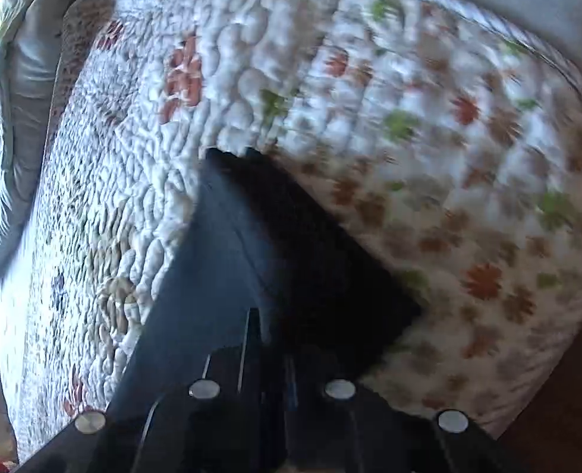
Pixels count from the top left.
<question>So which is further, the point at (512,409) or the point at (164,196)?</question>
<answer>I'd go with the point at (164,196).</answer>
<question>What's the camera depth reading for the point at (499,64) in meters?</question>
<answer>Roughly 0.100 metres.</answer>
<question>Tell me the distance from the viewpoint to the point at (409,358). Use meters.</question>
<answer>I'd say 0.123 metres.</answer>
